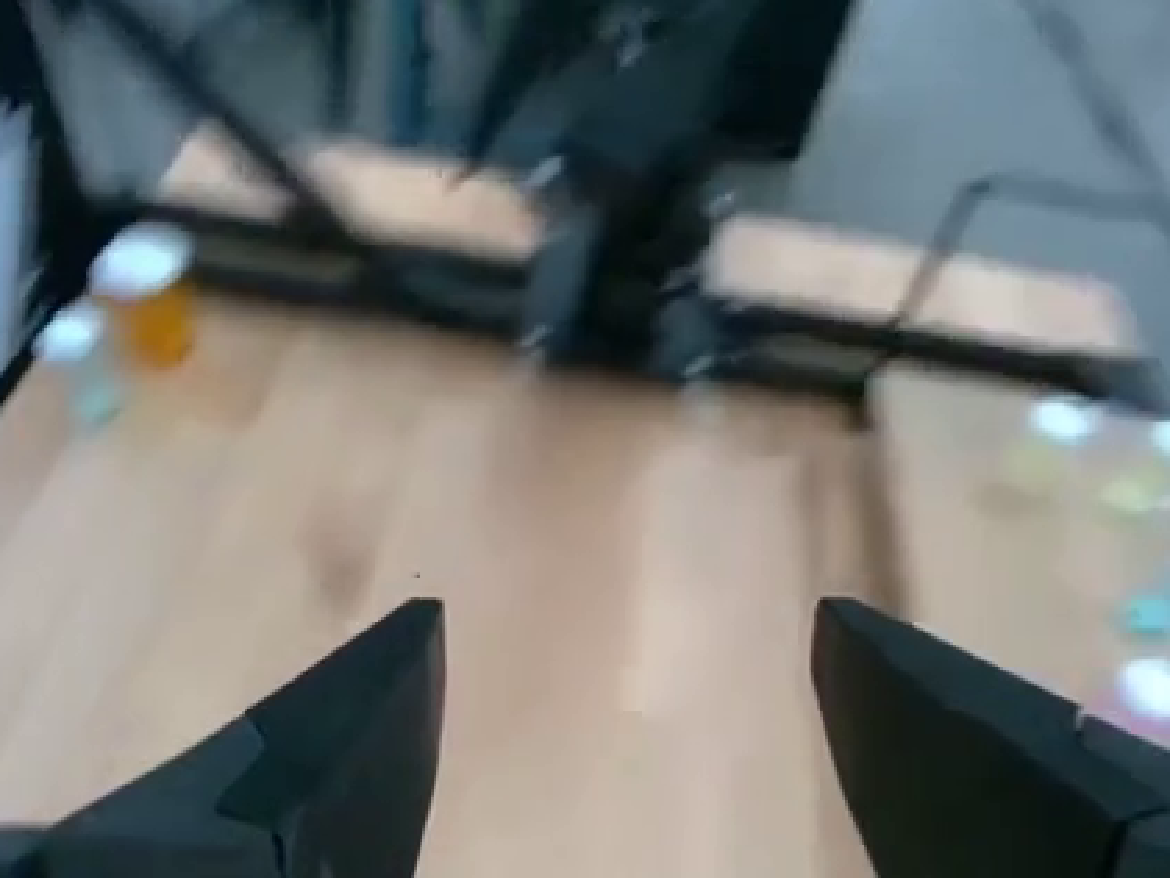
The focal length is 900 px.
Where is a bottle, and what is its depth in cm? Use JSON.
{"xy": [73, 348], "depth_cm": 47.4}
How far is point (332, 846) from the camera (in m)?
0.068
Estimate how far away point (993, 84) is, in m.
2.914
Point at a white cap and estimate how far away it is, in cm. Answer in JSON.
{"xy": [143, 262], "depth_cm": 51.1}
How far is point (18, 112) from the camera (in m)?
0.504
